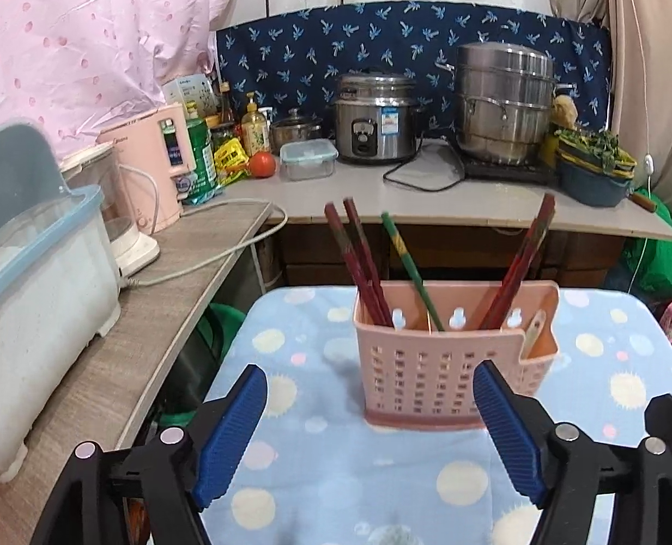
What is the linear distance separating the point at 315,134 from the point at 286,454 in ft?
3.186

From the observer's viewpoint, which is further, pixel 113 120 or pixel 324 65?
pixel 324 65

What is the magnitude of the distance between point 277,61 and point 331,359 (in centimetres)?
107.3

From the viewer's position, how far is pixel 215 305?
77.2cm

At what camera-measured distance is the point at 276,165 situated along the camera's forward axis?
0.982 metres

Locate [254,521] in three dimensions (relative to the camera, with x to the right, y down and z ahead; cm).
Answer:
(-8.4, 23.5, 24.7)

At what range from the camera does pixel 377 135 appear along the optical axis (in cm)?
84.3

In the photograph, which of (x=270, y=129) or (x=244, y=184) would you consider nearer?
(x=244, y=184)

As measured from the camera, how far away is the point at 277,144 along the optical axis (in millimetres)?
1048

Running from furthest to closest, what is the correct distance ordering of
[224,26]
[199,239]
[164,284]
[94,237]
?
[224,26] → [199,239] → [164,284] → [94,237]

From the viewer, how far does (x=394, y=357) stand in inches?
10.38

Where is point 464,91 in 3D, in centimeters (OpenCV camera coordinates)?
(32.0, -47.0, 72.5)

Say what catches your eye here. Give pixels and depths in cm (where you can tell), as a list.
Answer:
- white dish bin (13,314)
- blue spotted tablecloth (367,521): 24.1 cm
- pink perforated utensil basket (449,358): 25.2 cm
- pink kettle (149,167)
- wooden side counter (111,374): 32.6 cm
- back counter (449,200): 69.8 cm

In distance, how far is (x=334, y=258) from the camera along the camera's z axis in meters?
0.869

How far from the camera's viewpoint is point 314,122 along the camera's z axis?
101.7cm

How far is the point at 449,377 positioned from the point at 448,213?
1.489 ft

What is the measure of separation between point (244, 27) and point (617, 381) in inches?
54.88

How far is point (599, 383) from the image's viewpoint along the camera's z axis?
30.6 centimetres
